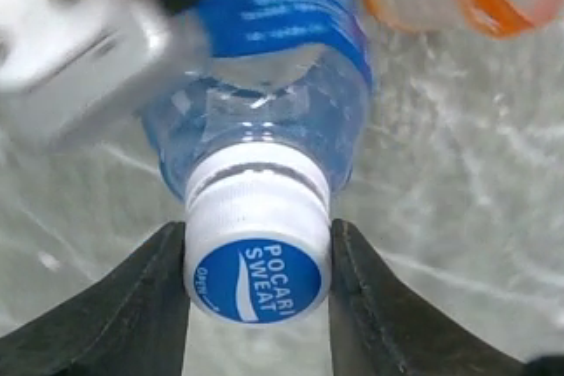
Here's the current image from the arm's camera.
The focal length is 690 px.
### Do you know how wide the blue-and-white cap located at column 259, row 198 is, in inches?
1.1

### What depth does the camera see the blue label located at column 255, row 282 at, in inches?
5.2

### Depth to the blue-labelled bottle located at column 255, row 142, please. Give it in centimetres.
14.5

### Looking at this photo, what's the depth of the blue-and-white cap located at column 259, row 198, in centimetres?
13.3

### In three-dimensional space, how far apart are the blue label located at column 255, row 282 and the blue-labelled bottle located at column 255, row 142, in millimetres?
30

